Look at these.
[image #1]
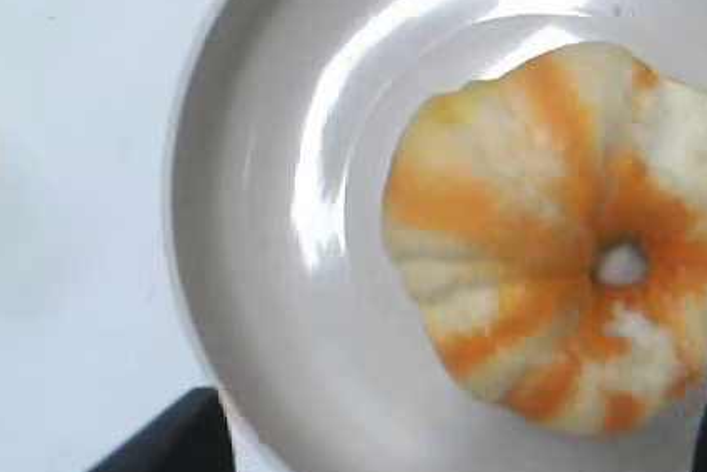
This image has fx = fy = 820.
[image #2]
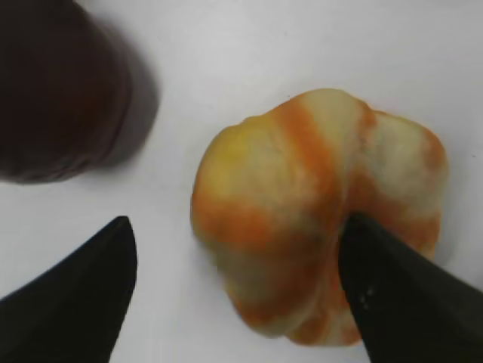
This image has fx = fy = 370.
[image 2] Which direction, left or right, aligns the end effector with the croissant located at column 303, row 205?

right

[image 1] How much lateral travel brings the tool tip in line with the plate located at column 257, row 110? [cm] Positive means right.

-6.5

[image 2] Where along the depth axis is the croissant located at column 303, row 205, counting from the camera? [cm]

9.9

